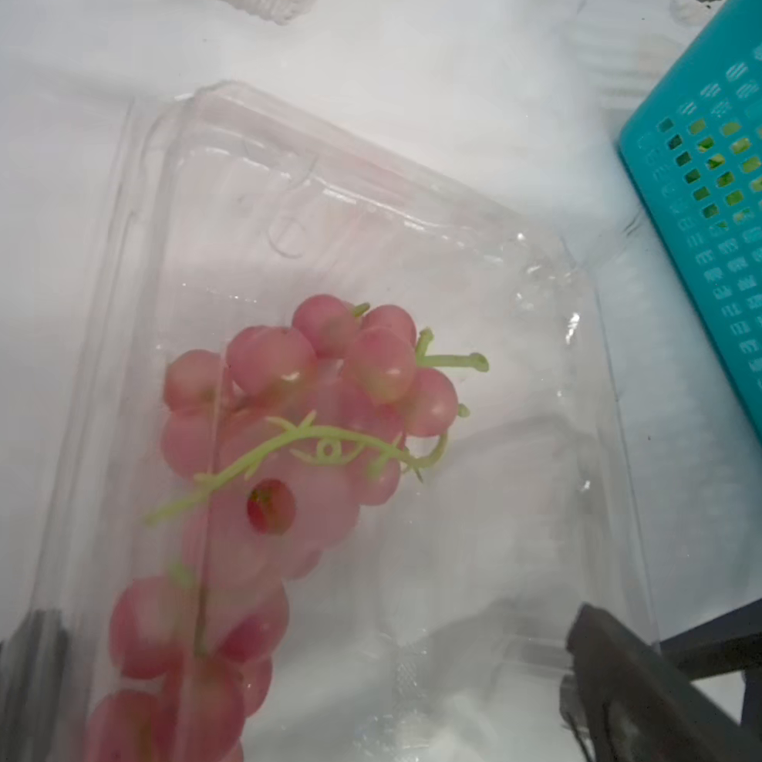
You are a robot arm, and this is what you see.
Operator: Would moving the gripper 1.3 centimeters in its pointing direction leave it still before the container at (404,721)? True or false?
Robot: True
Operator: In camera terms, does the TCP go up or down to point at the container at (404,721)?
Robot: Down.
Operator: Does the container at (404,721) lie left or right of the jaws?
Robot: The answer is right.
